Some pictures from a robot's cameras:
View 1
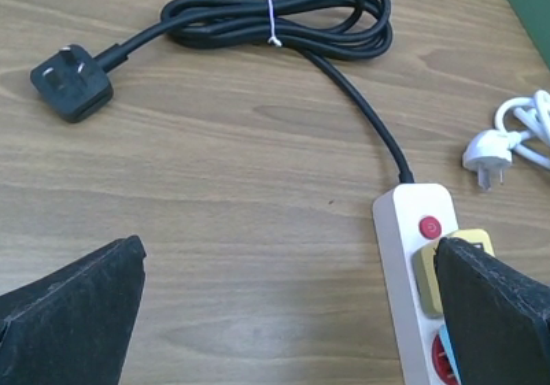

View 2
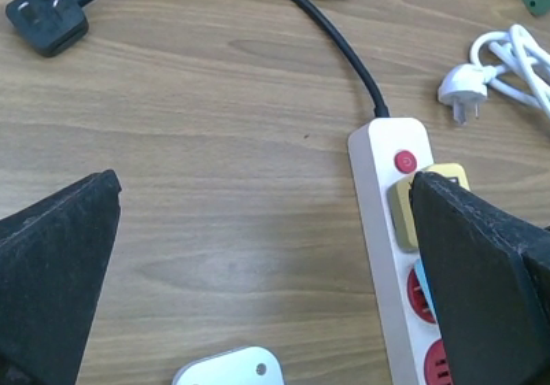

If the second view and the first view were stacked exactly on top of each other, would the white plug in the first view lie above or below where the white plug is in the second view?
Below.
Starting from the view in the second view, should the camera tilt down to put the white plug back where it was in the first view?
No.
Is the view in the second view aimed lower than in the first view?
Yes.
